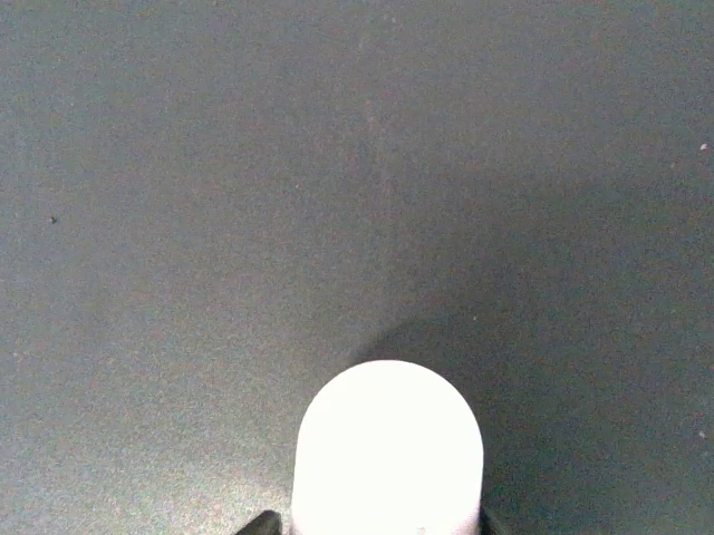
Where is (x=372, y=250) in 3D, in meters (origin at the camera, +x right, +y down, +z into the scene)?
(0.004, -0.004, 0.123)

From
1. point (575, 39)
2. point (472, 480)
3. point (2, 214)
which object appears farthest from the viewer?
point (2, 214)

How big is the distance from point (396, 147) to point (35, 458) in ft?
0.444

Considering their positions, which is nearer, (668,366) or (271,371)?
(668,366)

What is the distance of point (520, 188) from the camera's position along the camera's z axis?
4.55 inches

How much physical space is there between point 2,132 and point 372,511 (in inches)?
6.17

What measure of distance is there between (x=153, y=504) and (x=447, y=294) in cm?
9.7

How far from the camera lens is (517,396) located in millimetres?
112

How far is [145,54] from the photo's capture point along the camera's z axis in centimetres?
14.2

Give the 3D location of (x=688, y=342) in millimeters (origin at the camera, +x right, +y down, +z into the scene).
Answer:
(74, 17, 105)

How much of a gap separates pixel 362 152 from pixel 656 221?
0.236 ft

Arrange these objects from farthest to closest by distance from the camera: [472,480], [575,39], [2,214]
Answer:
1. [2,214]
2. [575,39]
3. [472,480]

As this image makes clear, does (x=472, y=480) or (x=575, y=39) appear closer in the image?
(x=472, y=480)

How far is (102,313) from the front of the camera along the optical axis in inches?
5.47

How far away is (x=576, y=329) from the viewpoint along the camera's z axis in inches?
4.35

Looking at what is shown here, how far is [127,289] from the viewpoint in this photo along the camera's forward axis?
5.42 inches

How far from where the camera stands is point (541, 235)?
0.373ft

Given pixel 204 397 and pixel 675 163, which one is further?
pixel 204 397

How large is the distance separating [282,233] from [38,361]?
0.274 ft

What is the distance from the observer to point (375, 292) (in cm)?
12.2

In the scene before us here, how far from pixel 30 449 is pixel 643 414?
0.538 feet

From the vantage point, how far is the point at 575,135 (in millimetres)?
114

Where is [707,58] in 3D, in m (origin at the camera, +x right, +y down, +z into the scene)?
(0.081, -0.048, 0.108)
